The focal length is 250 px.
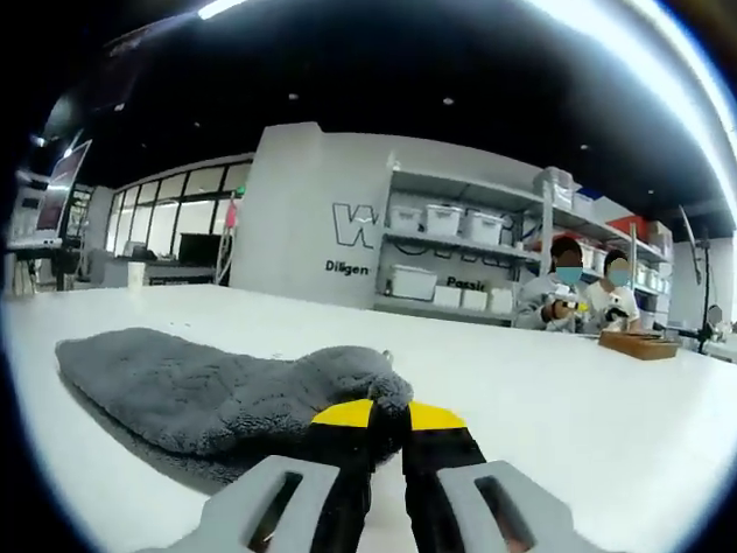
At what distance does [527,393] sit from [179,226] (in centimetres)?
493.5

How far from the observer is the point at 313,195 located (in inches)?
103.43

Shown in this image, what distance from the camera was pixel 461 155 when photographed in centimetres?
250.0

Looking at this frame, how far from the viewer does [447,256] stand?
249.6cm

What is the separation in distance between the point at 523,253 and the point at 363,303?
5.419 feet

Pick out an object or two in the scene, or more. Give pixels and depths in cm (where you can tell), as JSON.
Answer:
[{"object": "grey folded terry towel", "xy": [217, 389]}, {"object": "white bench", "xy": [577, 406], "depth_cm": 19.3}]

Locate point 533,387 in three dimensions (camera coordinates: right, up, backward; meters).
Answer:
(0.234, -0.157, -0.268)

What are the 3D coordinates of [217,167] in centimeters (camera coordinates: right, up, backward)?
(-258.2, 188.0, -333.4)

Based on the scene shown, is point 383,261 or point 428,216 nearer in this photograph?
point 428,216

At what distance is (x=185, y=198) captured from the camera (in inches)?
133.84

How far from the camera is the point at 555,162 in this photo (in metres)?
2.190

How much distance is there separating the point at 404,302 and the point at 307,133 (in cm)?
227.4

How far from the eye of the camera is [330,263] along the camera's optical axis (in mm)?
2628

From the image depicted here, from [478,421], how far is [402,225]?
2008 mm

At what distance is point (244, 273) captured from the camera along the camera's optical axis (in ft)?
8.465

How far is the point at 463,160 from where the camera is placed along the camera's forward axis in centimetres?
249.6

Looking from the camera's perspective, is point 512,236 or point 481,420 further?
point 512,236

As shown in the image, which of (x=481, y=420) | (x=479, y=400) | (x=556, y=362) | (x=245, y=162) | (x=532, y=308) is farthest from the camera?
(x=245, y=162)
